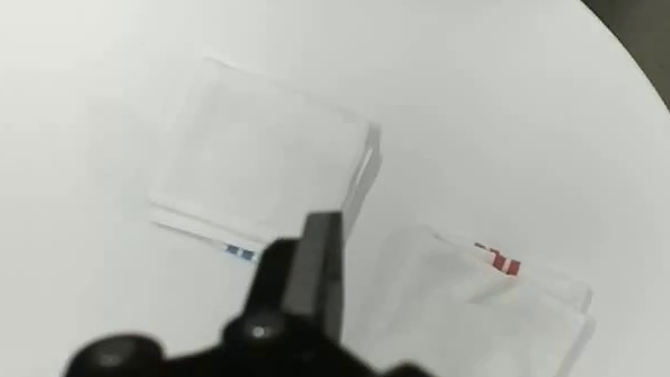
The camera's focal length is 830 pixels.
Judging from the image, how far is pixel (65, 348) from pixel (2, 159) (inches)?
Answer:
About 7 in apart.
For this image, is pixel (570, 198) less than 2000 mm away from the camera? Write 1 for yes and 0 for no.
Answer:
1
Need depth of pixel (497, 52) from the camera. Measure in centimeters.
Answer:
I'd estimate 72 cm.
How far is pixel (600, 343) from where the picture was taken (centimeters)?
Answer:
Roughly 75 cm from the viewpoint.
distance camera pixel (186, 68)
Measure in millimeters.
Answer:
Pixel (186, 68) sits about 748 mm away.
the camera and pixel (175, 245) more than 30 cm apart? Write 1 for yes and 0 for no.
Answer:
1
